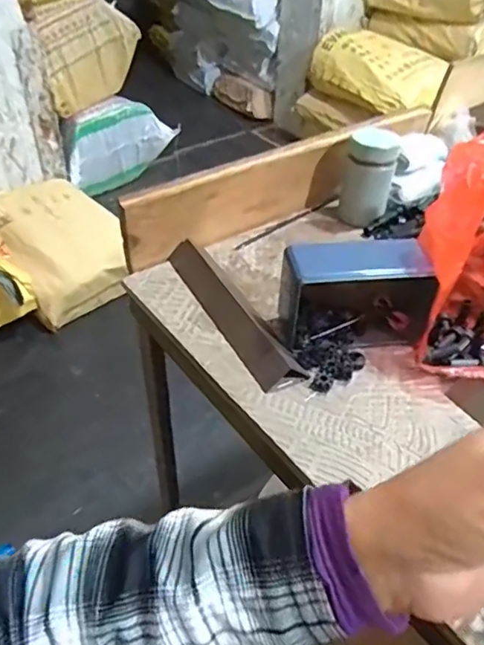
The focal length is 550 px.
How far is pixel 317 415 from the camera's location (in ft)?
1.686

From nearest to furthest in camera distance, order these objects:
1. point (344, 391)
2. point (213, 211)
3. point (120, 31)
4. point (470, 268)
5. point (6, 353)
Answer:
point (344, 391), point (470, 268), point (213, 211), point (6, 353), point (120, 31)

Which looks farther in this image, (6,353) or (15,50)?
(15,50)

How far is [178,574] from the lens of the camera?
0.752 feet

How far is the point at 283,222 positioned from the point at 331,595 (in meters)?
0.612

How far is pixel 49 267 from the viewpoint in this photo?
185.3 cm

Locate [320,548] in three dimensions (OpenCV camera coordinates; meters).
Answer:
(0.030, 0.088, 0.214)

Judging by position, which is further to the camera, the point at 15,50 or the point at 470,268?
the point at 15,50

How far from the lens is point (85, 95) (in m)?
2.400

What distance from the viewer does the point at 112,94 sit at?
2469mm

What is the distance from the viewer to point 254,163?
69.8 cm

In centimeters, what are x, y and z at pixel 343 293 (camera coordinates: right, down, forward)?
(11.3, -3.3, 60.9)

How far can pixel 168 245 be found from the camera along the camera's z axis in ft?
2.235

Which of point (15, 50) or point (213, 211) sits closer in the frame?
point (213, 211)

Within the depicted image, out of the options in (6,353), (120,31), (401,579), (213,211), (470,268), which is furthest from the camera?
(120,31)

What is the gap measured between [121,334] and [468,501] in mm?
1792

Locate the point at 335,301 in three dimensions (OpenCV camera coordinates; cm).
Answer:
(10.3, -2.4, 60.4)

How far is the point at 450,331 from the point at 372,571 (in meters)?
0.417

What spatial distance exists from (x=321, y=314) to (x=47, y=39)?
2.114 m

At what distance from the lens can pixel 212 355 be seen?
1.862ft

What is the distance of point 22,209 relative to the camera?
1.985 m

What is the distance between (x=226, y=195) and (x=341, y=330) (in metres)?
0.236

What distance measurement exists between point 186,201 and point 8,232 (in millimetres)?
1487
